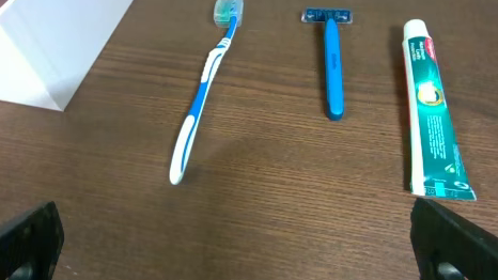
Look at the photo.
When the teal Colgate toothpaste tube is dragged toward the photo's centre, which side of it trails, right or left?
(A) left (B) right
B
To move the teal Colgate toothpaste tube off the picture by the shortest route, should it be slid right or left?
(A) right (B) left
A
